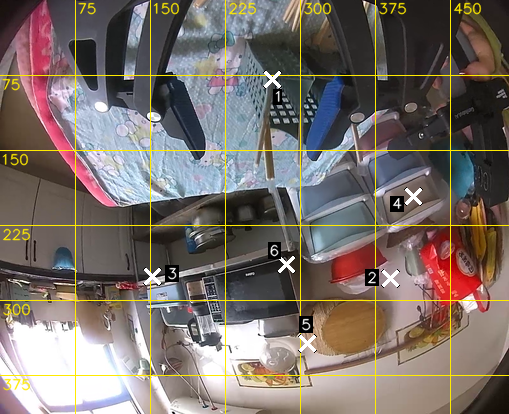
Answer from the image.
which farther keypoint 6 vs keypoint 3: keypoint 3
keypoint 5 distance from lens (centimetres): 93.6
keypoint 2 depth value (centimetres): 84.8
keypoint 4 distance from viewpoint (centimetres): 64.0
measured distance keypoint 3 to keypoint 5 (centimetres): 121.3
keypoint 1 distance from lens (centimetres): 17.7
